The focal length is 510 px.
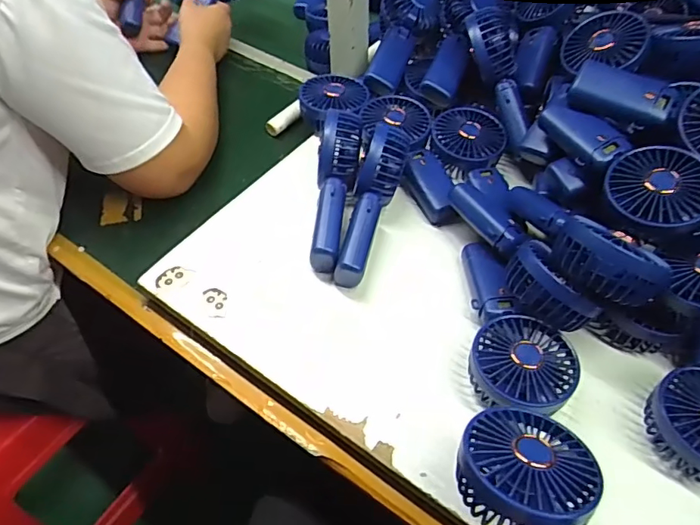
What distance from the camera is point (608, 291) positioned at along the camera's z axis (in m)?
0.381

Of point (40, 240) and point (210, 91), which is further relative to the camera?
point (210, 91)

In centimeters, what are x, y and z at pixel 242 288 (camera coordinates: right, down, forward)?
(-10.6, 2.6, 51.1)

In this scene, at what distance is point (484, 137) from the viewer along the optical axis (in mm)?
594

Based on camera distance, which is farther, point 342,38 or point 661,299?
point 342,38

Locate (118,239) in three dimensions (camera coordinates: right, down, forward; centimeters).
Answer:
(-26.4, -2.6, 59.6)

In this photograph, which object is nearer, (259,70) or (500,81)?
(500,81)

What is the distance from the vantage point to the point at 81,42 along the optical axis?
1.508 ft

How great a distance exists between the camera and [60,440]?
2.550ft

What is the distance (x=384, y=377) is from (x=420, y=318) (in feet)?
0.230

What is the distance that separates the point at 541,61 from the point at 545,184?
0.186 m

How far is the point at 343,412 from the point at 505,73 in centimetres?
42.6

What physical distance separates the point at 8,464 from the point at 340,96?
26.63 inches

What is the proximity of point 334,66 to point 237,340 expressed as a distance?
406 mm

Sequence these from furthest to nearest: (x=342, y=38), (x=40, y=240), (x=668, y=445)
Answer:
(x=342, y=38) > (x=40, y=240) > (x=668, y=445)

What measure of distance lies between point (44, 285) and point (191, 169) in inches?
8.37

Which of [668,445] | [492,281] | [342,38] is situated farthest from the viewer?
[342,38]

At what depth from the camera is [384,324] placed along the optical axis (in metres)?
0.485

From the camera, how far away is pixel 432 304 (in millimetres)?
497

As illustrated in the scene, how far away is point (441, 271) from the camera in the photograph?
1.694 ft

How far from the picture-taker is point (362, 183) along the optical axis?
52.4 cm

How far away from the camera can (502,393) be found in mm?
395

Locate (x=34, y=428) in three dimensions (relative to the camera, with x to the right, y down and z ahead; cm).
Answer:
(-44.9, 23.7, 75.0)
